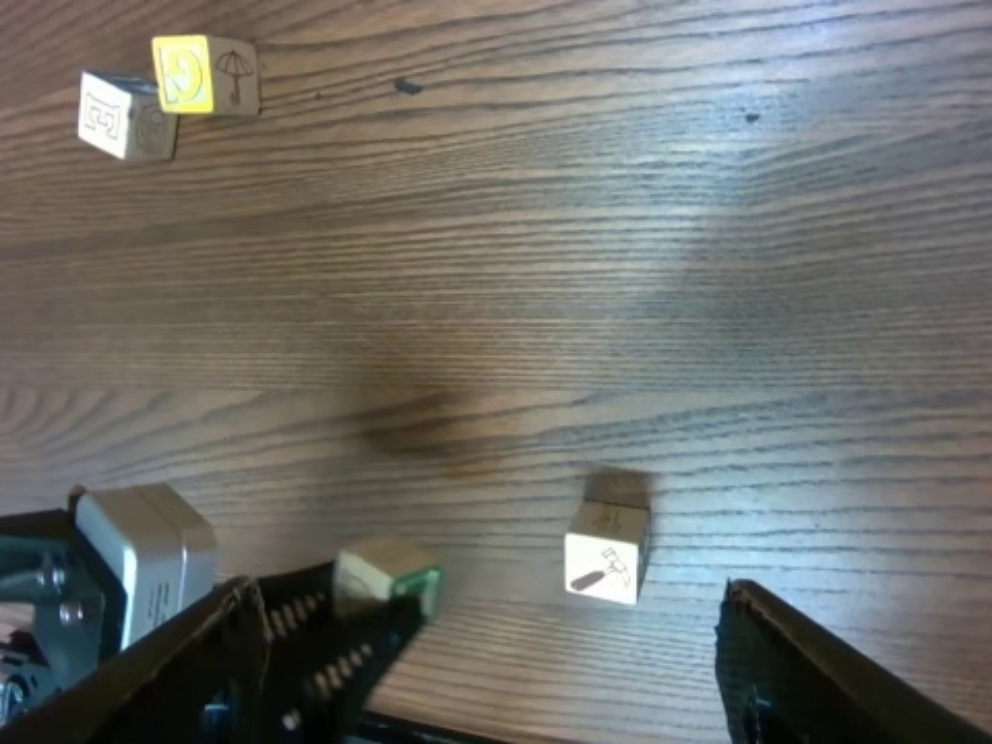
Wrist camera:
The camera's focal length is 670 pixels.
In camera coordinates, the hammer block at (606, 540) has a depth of 27.1 centimeters.
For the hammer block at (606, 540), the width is 3.2 centimeters.
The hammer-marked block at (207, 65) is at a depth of 27.1 centimeters.
